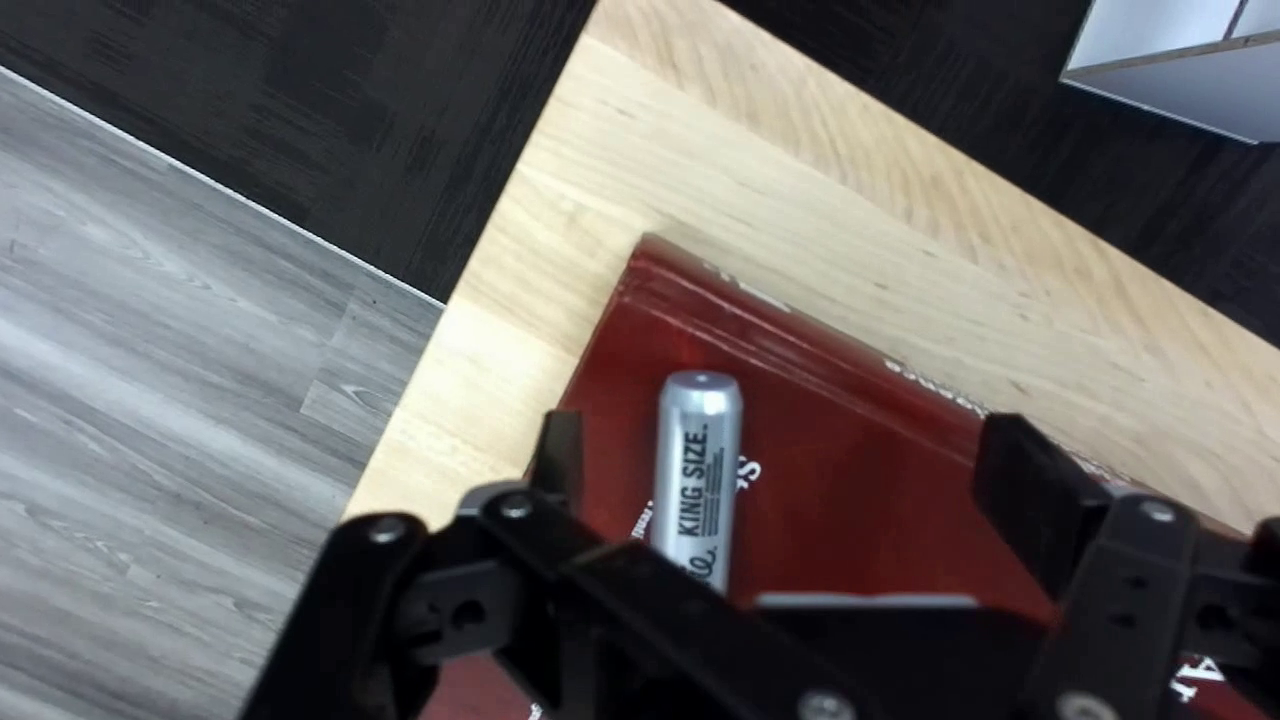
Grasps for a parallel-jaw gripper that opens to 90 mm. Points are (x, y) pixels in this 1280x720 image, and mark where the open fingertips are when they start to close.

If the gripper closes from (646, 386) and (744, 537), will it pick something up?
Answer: No

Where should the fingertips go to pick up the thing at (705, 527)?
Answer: [[615, 469], [778, 475]]

